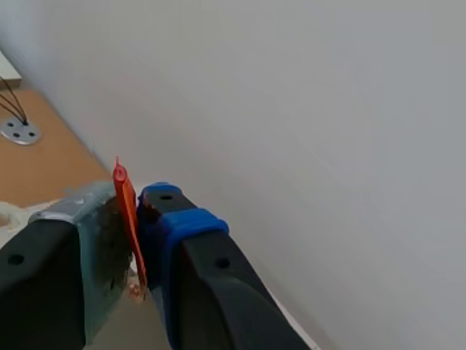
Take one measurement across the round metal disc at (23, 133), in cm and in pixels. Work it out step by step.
True span ≈ 7.4 cm
Opposite edges: (0, 125), (38, 139)
Span in the image = √((38 - 0)² + (139 - 125)²) = 40 px
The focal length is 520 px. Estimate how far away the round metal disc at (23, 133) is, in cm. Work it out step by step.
Distance = focal length × true span / span in the image = 520 × 7.4 / 40 = 96.2 cm
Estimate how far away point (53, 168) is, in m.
0.92
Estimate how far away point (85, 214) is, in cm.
11.0
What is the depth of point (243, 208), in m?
0.76
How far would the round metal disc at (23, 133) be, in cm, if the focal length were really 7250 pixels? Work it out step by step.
Distance = focal length × true span / span in the image = 7250 × 7.4 / 40 = 1341.2 cm
